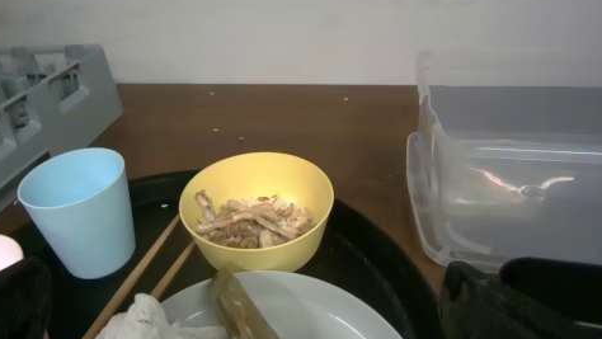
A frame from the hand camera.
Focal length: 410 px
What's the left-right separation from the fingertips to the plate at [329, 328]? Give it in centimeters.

right: 5.5 centimeters

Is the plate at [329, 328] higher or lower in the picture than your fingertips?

lower

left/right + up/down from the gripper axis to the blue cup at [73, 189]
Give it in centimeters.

left: 14.2 centimeters, then down: 11.5 centimeters

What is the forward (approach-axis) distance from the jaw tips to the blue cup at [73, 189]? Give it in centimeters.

~21.5 centimeters

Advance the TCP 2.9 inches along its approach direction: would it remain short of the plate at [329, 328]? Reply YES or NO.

YES

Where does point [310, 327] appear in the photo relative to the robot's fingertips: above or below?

below

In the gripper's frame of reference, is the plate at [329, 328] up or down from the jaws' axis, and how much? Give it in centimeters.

down: 15.3 centimeters

